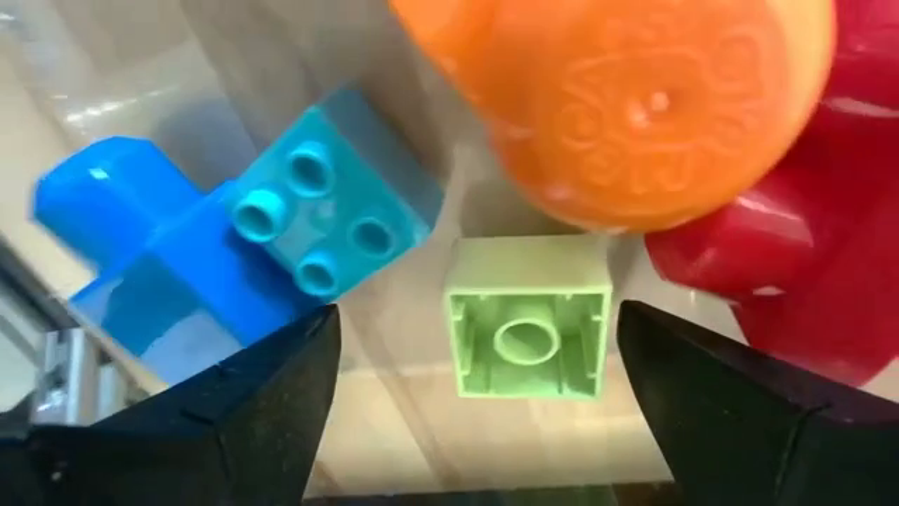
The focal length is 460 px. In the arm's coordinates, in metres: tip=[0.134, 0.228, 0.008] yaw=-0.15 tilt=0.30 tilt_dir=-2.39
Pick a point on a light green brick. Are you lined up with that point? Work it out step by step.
Light green brick: pixel (530, 335)
Going straight down, the gripper lands at: (492, 328)
Gap right in the image ~ 0.008 m
Gap up in the image ~ 0.004 m
Image right, in the arm's axes = (cos(yaw), sin(yaw)) = (cos(-0.15), sin(-0.15)) = (0.989, -0.149)
Image up, in the arm's axes = (-sin(yaw), cos(yaw)) = (0.149, 0.989)
Move = gap right * image right + gap up * image up = 0.008 * (0.989, -0.149) + 0.004 * (0.149, 0.989) = (0.009, 0.003) m
Target = tip + move = (0.134, 0.228) + (0.009, 0.003) = (0.143, 0.231) m
Length of the move = sqrt(0.009**2 + 0.003**2) = 0.009 m
Lined up (within 0.02 m)? 0.009 < 0.02, so yes
